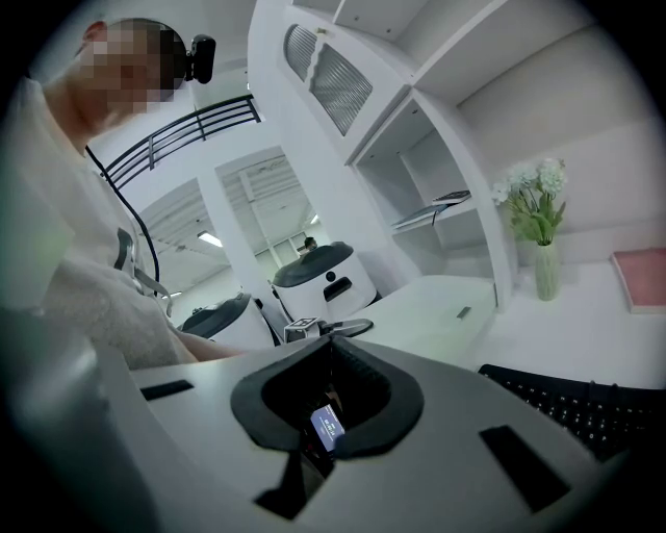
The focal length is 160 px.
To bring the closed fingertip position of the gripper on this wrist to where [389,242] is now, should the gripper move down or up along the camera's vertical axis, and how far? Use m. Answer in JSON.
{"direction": "up", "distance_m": 0.117}

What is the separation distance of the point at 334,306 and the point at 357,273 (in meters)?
0.229

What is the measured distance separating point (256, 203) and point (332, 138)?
2.943 metres

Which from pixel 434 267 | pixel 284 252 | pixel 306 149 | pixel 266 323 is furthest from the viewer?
pixel 284 252

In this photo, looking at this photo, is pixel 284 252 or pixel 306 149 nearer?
pixel 306 149

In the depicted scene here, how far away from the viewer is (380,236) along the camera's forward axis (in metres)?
0.918

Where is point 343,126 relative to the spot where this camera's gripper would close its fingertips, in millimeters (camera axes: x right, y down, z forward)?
(41, -447, 265)

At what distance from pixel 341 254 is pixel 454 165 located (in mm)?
650

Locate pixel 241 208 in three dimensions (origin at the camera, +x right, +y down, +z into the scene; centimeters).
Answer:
(-178.3, -106.4, 277.4)

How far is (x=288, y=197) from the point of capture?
3.341 meters

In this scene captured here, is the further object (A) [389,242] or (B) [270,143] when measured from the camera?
(B) [270,143]

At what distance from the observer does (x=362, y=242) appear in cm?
111.5

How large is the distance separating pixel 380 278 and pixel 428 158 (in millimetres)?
851

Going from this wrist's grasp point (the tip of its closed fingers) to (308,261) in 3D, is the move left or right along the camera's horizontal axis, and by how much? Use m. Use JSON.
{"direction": "left", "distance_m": 0.116}

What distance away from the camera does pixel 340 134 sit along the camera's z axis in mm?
393

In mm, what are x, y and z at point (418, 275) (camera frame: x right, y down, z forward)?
(293, 43, 493)

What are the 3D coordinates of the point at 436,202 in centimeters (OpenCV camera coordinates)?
(25.1, -14.5, 32.6)

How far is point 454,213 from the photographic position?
0.886ft

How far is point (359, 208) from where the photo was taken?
956 millimetres

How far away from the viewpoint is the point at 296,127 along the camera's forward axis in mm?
1104

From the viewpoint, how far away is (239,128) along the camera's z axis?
1.408 meters

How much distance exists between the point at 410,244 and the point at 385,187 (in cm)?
20.0

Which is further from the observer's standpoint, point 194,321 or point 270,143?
point 270,143

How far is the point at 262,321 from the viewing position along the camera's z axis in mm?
868

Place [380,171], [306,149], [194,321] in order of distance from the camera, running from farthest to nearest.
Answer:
1. [306,149]
2. [194,321]
3. [380,171]

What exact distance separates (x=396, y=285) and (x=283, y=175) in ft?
8.755

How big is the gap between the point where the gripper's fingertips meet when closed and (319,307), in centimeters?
70.3
